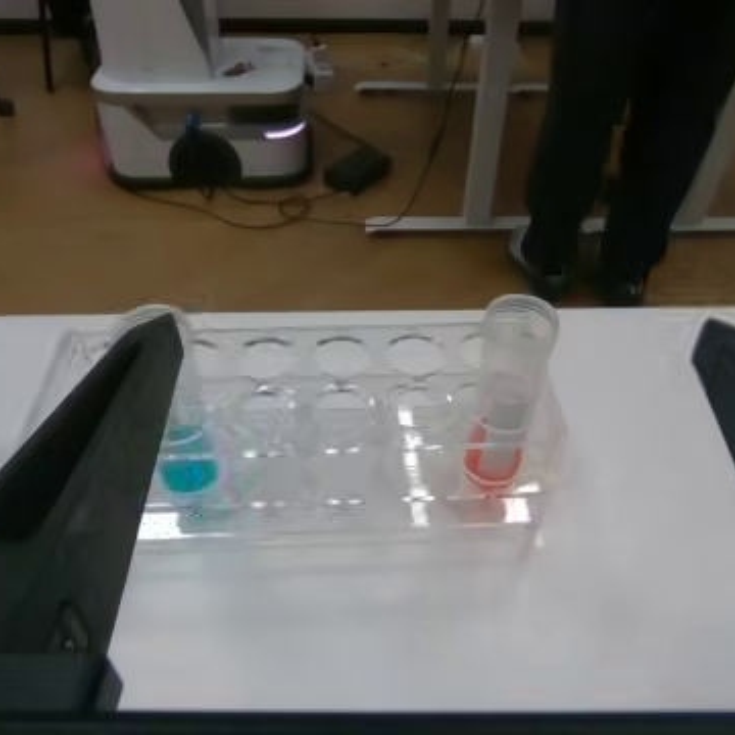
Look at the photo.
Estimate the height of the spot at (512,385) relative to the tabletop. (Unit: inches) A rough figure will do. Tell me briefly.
Relative to the tabletop, the height of the spot at (512,385) is 4 in.
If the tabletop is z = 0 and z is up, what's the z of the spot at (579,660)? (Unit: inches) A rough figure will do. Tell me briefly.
The spot at (579,660) is 0 in above the tabletop.
